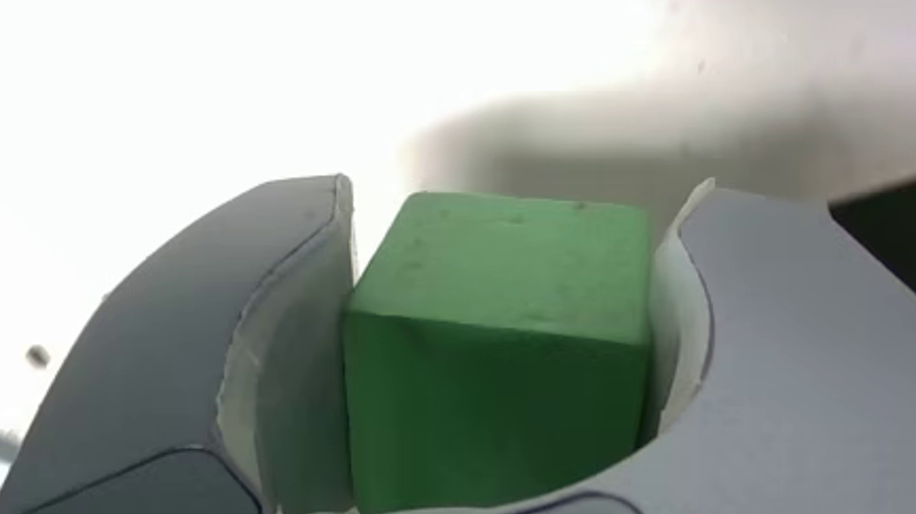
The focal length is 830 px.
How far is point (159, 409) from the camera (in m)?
0.079
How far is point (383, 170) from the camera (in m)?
0.202
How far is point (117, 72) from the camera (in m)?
0.212
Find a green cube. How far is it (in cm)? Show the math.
Location: (504, 347)
Opposite edges: (345, 353), (650, 353)
Apparent size = 650 - 345 = 305 px
Real size ≈ 3.9 cm
Depth = focal length × real size / apparent size = 830 × 3.9 / 305 = 10.6 cm
